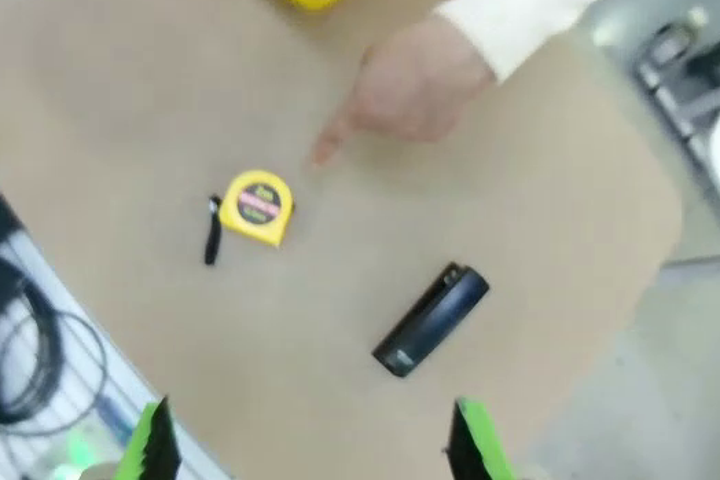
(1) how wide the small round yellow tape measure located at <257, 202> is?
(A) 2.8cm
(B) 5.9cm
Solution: B
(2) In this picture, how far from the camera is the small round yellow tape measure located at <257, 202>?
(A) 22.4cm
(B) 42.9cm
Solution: B
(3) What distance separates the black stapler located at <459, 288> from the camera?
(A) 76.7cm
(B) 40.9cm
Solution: B
